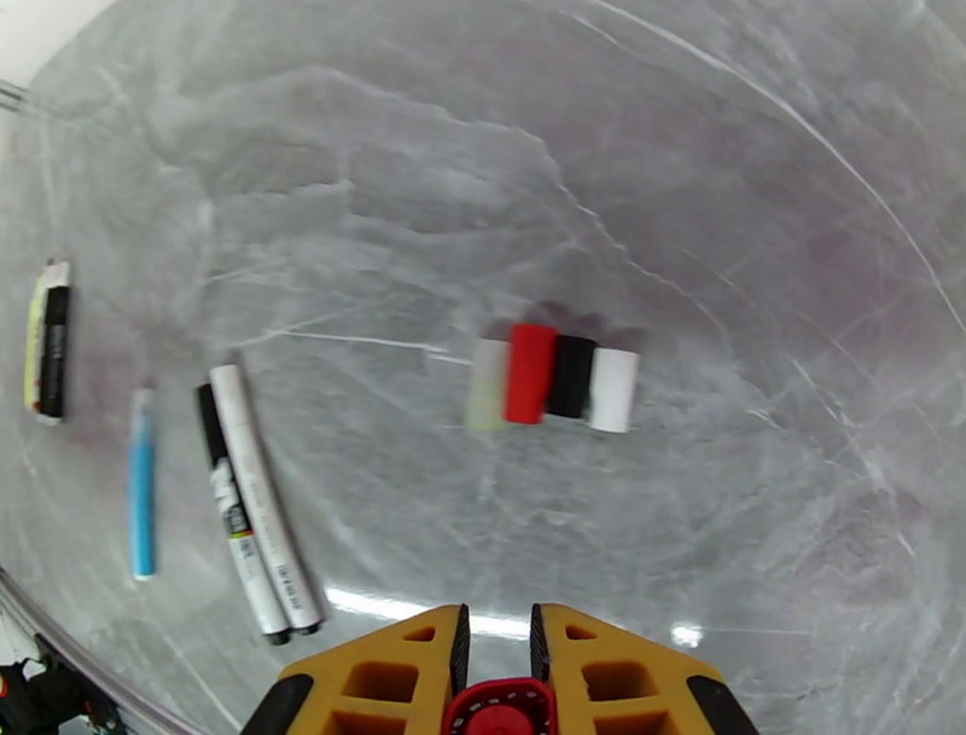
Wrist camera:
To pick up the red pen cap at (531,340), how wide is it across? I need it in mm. approximately 17mm
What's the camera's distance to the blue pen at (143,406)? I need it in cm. approximately 25.6cm
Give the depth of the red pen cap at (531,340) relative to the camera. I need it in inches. approximately 7.8in
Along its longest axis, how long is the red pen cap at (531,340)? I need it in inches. approximately 1.5in
